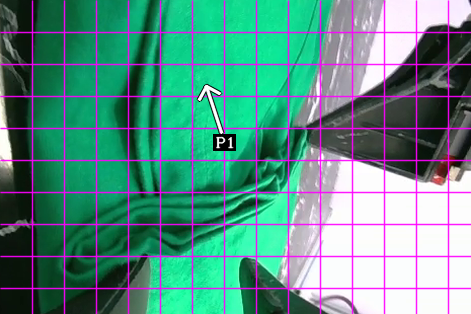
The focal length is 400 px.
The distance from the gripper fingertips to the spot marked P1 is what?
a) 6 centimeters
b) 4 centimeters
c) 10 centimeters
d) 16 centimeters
a) 6 centimeters
